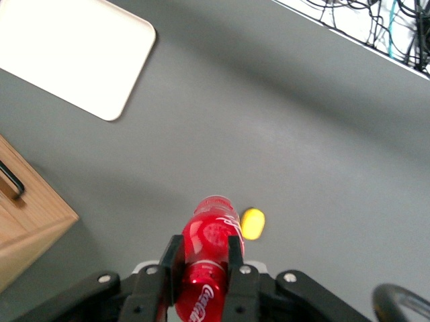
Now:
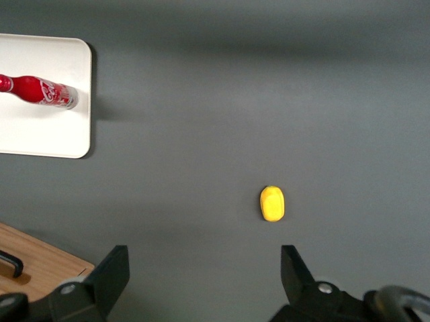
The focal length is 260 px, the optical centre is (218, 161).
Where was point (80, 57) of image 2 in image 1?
[144, 38]
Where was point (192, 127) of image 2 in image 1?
[212, 134]
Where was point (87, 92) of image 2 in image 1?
[136, 68]
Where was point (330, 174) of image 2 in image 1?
[308, 218]
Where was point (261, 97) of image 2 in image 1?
[278, 133]
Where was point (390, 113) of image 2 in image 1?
[374, 188]
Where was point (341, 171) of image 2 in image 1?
[318, 219]
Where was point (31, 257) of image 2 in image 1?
[30, 188]
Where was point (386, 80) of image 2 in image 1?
[382, 161]
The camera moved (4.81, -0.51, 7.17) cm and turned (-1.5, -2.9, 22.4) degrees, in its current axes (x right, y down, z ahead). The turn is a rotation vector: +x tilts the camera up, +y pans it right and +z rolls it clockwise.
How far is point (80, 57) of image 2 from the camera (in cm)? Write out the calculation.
In image 1: (144, 38)
Lens distortion: small
Corrected for the turn = (144, 38) rotated by (1.5, 2.9, -22.4) degrees = (115, 67)
Parallax in x = 115 - 80 = 35 px
Pixels from centre = 115 - 218 = -103 px
Depth = (focal length * move right - pixels from centre * move ahead) / parallax = (260 * 4.81 - (-103) * 7.17) / 35 = (1250.6 - (-738.51)) / 35 = 1989.11 / 35 = 56.8 cm
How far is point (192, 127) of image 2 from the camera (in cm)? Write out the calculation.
In image 1: (212, 134)
Lens distortion: small
Corrected for the turn = (212, 134) rotated by (1.5, 2.9, -22.4) degrees = (214, 129)
Parallax in x = 214 - 192 = 22 px
Pixels from centre = 214 - 218 = -4 px
Depth = (focal length * move right - pixels from centre * move ahead) / parallax = (260 * 4.81 - (-4) * 7.17) / 22 = (1250.6 - (-28.68)) / 22 = 1279.28 / 22 = 58.1 cm
